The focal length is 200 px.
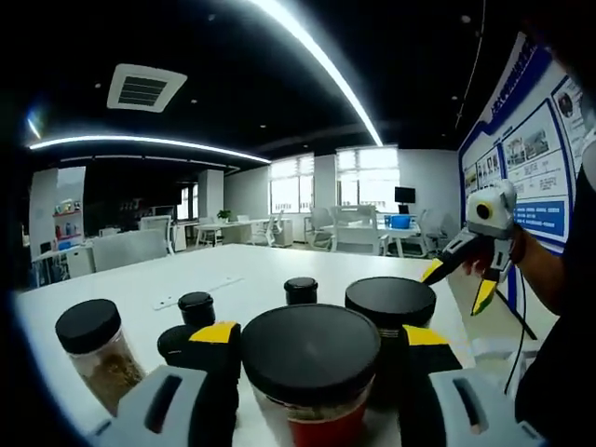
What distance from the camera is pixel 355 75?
5.935 ft

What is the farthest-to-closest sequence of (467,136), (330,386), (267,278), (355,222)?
(467,136) → (355,222) → (267,278) → (330,386)

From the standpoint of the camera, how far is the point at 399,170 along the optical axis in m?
4.051

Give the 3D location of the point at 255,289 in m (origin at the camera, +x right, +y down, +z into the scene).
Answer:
(-0.143, 0.130, 0.471)

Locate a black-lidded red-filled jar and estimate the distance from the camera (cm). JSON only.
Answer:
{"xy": [311, 372], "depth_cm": 7.1}

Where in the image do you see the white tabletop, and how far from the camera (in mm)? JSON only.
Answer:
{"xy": [279, 266], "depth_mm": 673}

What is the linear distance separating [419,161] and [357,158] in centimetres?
152.0

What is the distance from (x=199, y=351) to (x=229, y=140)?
4464 mm

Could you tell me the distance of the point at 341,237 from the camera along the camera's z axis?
2.017 metres

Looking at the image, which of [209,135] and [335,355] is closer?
[335,355]

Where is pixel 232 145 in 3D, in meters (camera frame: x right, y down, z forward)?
(-1.855, -2.129, 3.933)

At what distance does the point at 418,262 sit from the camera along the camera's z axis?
0.669 meters

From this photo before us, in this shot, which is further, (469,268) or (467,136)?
(467,136)

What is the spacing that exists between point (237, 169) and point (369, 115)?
476.7 centimetres

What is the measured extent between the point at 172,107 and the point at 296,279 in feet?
10.295

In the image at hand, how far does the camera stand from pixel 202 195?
221.48 inches

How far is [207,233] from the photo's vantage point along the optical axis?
158.35 inches

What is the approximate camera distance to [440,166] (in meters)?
3.624

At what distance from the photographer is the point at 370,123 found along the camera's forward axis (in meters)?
2.936
